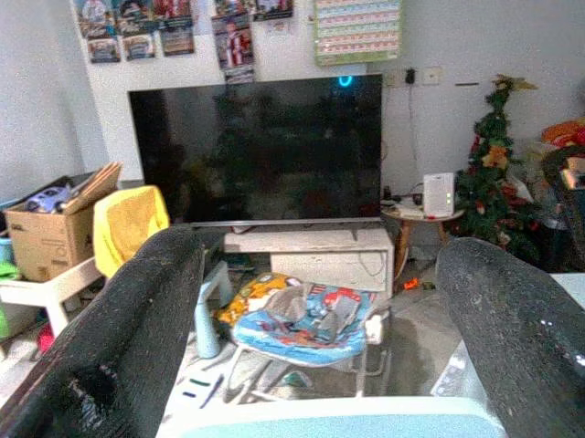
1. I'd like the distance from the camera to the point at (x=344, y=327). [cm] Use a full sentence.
The distance from the camera to the point at (x=344, y=327) is 124.4 cm.
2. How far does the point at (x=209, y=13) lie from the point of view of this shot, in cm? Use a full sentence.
From the viewpoint of this photo, the point at (x=209, y=13) is 161.3 cm away.
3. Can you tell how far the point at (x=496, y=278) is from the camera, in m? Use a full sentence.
From the lens, the point at (x=496, y=278) is about 0.079 m away.
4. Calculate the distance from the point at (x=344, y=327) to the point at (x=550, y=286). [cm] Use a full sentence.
From the point at (x=344, y=327) to the point at (x=550, y=286) it is 122.9 cm.
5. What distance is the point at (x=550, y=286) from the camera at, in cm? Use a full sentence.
Measured from the camera, the point at (x=550, y=286) is 7.2 cm away.
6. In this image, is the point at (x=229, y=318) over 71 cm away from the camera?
yes
